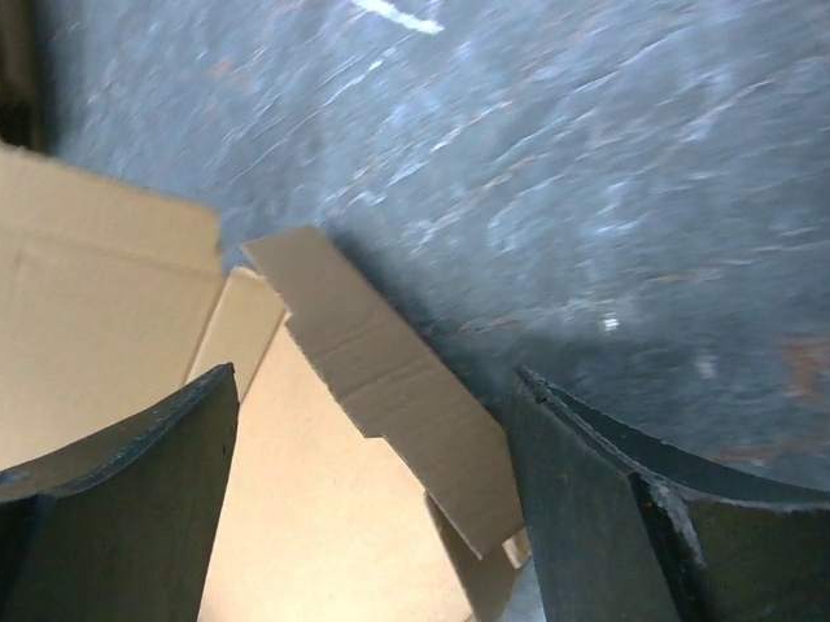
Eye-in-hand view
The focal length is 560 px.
Taking the box near (35,305) as the fixed target, in which direction, right or left, must the cardboard strip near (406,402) travel within the frame?
A. left
B. right
-> A
Starting at the cardboard strip in the picture, would you move down or up to reach the box near (35,305)?
A. up
B. down
-> A
